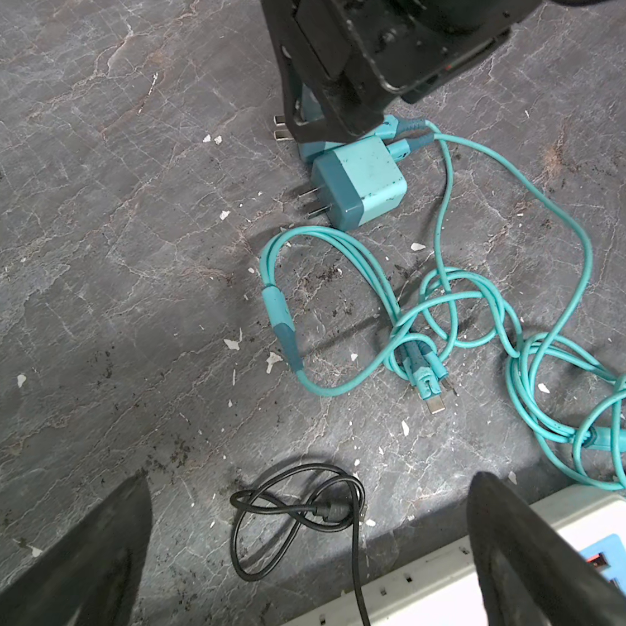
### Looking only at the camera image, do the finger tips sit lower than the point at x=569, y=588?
no

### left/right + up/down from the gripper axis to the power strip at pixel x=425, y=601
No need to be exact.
right: 5 cm / down: 9 cm

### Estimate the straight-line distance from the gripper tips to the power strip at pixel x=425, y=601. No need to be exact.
11 cm

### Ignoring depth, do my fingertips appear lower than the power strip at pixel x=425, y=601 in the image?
no

